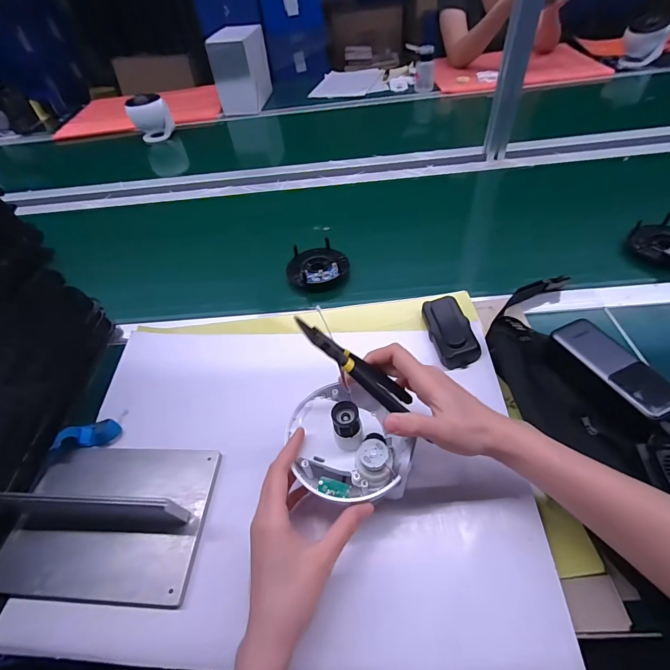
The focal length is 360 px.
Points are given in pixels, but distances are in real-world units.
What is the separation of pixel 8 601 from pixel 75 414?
20.0 cm

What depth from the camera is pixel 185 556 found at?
13.29 inches

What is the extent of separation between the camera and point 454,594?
1.003 ft

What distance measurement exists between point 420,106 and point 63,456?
4.373ft

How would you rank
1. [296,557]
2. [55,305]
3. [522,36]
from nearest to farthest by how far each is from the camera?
[296,557] < [55,305] < [522,36]

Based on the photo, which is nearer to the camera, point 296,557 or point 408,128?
point 296,557

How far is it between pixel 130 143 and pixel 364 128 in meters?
0.916

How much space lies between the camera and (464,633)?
28.9 cm

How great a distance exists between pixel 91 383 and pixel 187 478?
0.793ft

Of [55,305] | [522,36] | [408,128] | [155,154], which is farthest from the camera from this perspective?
[408,128]

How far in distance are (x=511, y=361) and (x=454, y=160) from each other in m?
0.612

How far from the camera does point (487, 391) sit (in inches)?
16.37

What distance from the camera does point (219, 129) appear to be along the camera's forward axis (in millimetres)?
1189

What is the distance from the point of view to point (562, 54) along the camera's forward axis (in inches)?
48.31

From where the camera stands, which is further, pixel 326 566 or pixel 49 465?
pixel 49 465

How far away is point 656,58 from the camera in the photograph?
109.0 centimetres

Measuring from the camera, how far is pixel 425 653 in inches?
11.27

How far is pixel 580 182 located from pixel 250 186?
763 mm

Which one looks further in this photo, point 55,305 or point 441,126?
point 441,126

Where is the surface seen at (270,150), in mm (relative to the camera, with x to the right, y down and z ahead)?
(-232, -661, 1275)

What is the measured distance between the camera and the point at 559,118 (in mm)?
1323

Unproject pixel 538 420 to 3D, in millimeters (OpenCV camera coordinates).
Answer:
(213, 90, 372)

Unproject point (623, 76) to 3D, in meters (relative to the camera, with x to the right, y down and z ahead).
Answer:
(0.924, -0.827, 1.137)
